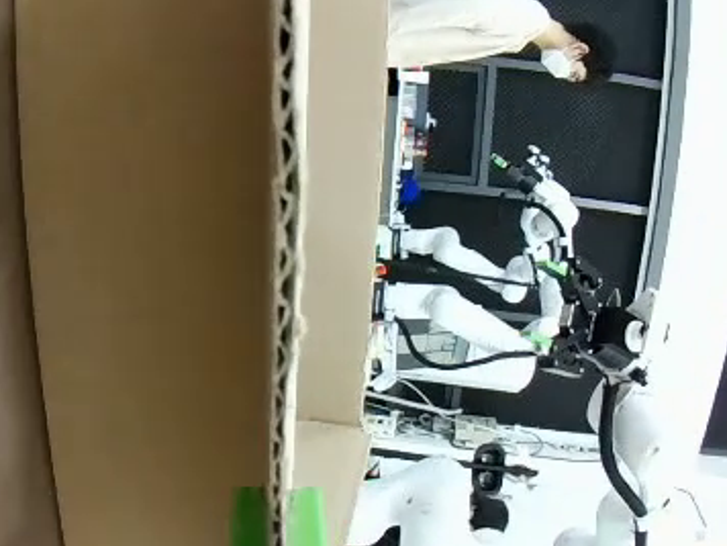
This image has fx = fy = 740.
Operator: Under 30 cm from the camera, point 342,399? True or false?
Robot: False
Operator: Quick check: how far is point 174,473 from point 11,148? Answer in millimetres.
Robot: 124
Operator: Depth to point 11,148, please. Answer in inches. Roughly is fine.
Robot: 9
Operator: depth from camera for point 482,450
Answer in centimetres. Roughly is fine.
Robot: 222
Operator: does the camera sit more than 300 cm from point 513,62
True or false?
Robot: True
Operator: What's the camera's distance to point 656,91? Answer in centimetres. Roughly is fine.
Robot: 453
